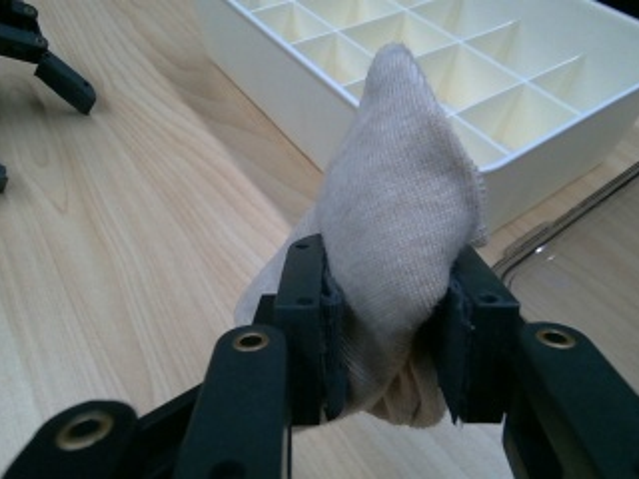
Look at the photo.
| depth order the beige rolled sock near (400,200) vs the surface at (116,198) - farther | The surface at (116,198) |
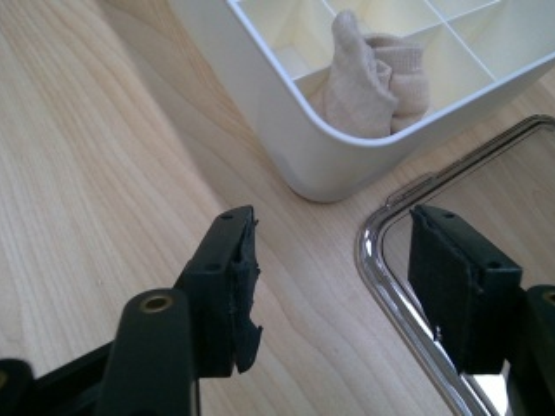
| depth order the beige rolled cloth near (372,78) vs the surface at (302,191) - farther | The surface at (302,191) |
